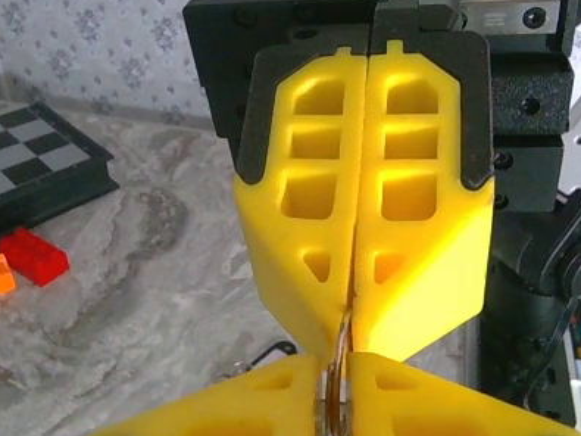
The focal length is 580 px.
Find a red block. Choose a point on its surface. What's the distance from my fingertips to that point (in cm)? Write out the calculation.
Where the fingertips would meet: pixel (331, 387), depth ≈ 9.3 cm
Red block: pixel (30, 254), depth ≈ 52.0 cm
Forward = object depth - fingertip depth = 52.0 - 9.3 = 42.7 cm
Right of the fingertips ≈ -26.7 cm
Down from the fingertips ≈ 4.1 cm
Total distance = √(forward² + right² + down²) = √(42.7² + (-26.7)² + 4.1²) = 50.5 cm
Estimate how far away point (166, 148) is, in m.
0.720
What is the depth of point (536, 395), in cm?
42.8
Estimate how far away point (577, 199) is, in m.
0.387
